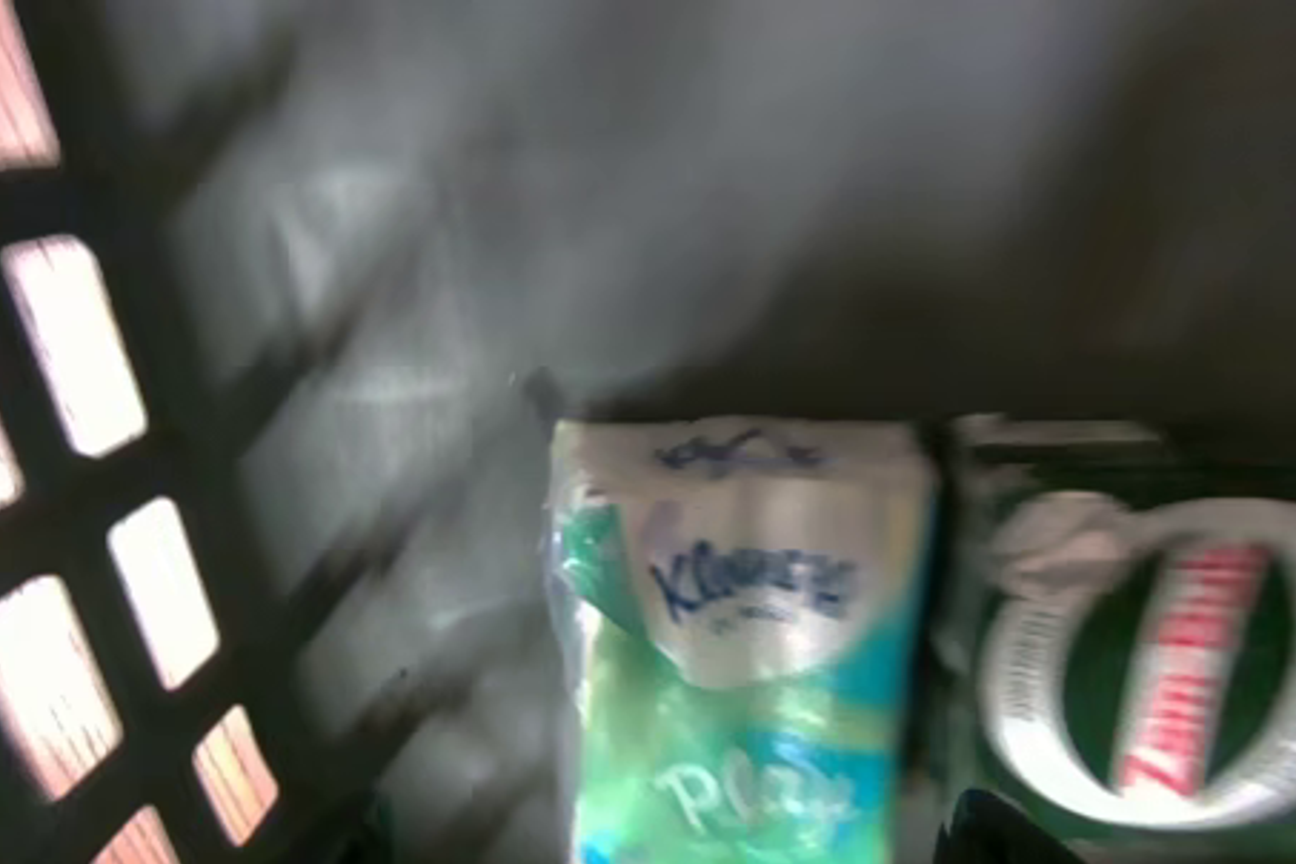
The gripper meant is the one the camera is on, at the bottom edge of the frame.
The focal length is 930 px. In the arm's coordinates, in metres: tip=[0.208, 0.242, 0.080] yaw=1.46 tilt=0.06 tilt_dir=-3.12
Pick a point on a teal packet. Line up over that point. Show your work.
Teal packet: pixel (742, 524)
Spot straight below the gripper: (656, 670)
Offset right in the picture ≈ 0.011 m
Offset up in the picture ≈ 0.020 m
Picture right, in the arm's axes = (cos(yaw), sin(yaw)) = (cos(1.46), sin(1.46)) = (0.111, 0.994)
Picture up, in the arm's axes = (-sin(yaw), cos(yaw)) = (-0.994, 0.111)
Move = offset right · picture right + offset up · picture up = 0.011 · (0.111, 0.994) + 0.020 · (-0.994, 0.111) = (-0.019, 0.013) m
Target = tip + move = (0.208, 0.242) + (-0.019, 0.013) = (0.189, 0.255) m
Distance to move = √((-0.019)² + 0.013²) = 0.023 m
Lined up before the move (within 0.02 m)? 0.023 ≥ 0.02, so no
